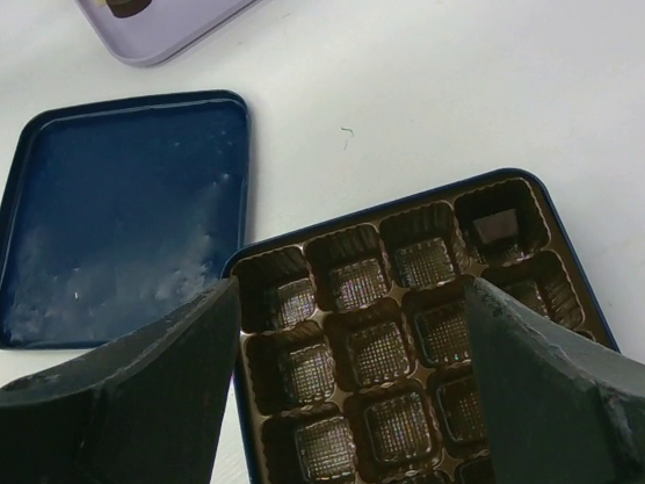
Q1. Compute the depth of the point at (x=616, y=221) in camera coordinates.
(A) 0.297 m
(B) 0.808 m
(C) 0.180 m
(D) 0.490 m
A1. A

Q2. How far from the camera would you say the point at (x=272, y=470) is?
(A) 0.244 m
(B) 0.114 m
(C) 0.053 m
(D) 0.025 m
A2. A

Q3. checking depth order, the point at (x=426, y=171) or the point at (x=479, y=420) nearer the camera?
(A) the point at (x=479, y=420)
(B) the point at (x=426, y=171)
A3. A

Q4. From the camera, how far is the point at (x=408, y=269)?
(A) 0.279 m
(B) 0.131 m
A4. A

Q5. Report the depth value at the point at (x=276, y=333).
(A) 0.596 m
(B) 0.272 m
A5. B

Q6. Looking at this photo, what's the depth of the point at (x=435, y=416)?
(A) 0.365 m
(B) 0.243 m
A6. B

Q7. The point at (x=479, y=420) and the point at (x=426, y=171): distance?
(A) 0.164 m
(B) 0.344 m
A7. A

